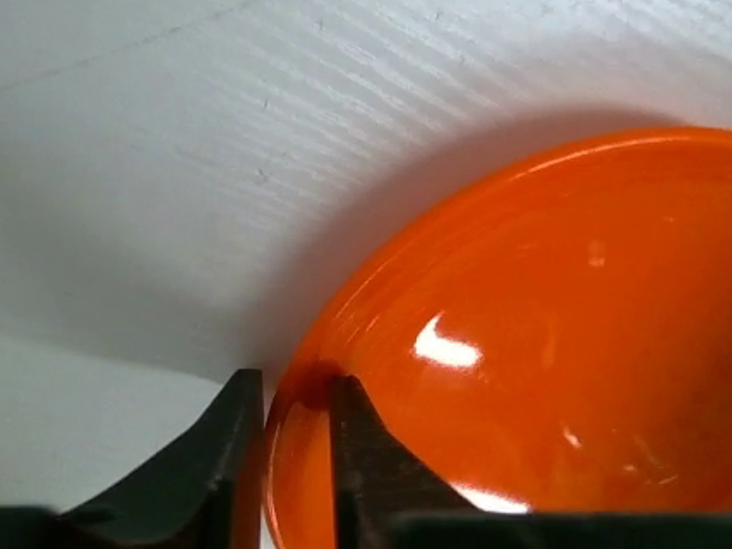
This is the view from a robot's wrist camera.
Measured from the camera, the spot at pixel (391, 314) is 14.3 cm away.
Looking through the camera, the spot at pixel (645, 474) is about 17.7 cm away.
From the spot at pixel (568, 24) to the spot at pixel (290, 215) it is 6.2 cm.
